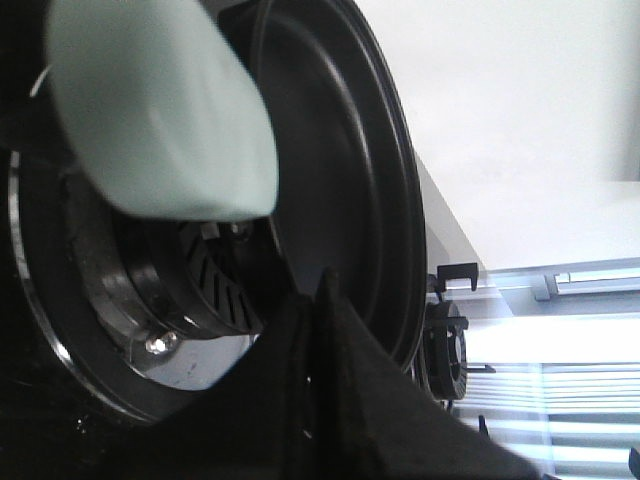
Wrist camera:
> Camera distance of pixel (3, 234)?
Around 15.3 centimeters.
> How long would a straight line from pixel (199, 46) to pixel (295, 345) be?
Around 5.4 centimeters.
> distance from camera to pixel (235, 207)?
Around 8.6 centimeters.
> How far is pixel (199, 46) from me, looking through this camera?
Around 7.0 centimeters.
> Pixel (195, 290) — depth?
Around 18.4 centimeters.
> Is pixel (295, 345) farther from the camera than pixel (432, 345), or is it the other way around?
Pixel (432, 345).
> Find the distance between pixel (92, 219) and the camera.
Around 17.4 centimeters.
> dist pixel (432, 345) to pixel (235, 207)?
Around 50.7 centimeters.
